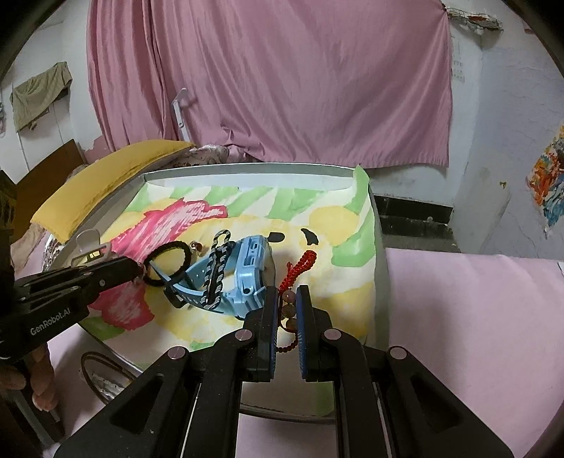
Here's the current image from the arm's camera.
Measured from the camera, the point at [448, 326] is 12 centimeters away.
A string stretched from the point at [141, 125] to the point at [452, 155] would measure 206 centimeters.
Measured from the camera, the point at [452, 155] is 90 centimeters away.
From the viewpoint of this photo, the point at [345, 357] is 7 centimeters away.
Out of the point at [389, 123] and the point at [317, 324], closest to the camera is the point at [317, 324].
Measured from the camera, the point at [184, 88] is 97 centimeters away.
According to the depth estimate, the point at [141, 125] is 118 centimeters from the camera.
